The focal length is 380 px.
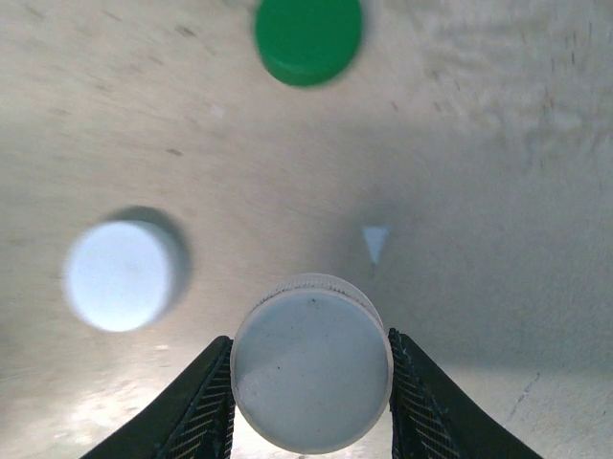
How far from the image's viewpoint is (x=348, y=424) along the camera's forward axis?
0.281ft

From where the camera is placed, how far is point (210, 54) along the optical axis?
0.142 metres

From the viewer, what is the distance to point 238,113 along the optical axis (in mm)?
141

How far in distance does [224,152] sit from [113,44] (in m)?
0.062

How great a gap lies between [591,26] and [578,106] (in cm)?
3.0

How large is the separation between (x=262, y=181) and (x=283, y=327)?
0.067 metres

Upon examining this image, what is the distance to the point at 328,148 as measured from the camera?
0.455ft

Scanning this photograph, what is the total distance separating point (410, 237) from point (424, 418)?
0.080 meters

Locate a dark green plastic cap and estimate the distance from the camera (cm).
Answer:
(308, 38), 13.0 cm

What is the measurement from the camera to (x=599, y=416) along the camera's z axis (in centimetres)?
13.1

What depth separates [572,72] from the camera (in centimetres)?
13.5

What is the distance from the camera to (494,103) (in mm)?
136

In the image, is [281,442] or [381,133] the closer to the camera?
[281,442]

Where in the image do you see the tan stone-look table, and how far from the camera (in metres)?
(479,143), 0.136 metres

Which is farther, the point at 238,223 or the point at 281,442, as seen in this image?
the point at 238,223

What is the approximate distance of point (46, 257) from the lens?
143 millimetres

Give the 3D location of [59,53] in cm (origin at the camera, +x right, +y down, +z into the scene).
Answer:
(-9.6, -6.8, 14.5)

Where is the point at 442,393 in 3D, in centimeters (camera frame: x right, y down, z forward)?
(2.3, 2.8, 6.3)

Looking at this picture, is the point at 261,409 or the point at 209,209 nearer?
the point at 261,409
